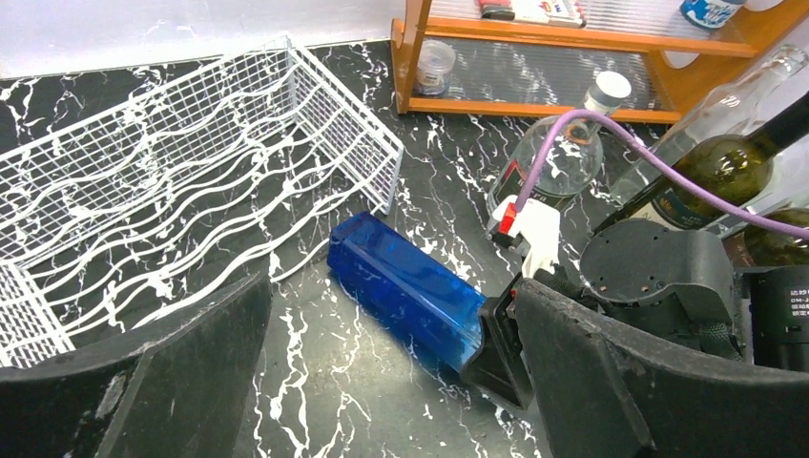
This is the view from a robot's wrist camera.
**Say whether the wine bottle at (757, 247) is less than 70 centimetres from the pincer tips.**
Yes.

